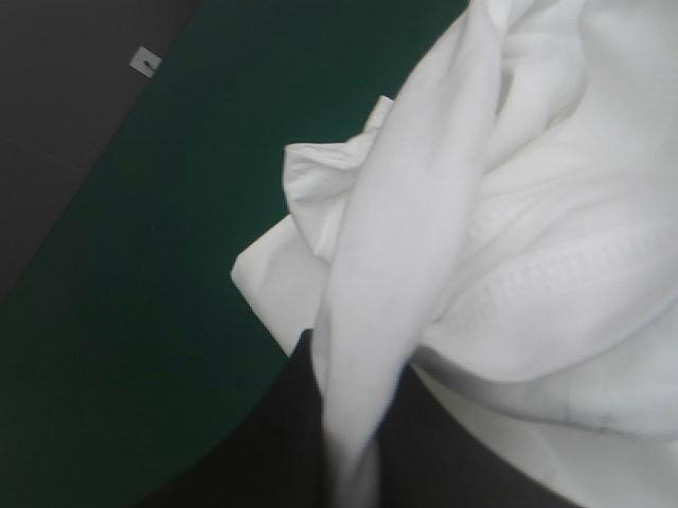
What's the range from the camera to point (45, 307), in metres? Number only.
0.523
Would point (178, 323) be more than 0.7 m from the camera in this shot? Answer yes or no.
No.
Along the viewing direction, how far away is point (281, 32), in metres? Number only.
0.442
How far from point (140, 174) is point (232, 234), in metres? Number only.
0.168
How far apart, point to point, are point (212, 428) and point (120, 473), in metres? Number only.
0.093
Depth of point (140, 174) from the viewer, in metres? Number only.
0.502
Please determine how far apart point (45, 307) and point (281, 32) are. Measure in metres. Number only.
0.353
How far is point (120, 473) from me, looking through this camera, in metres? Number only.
0.371
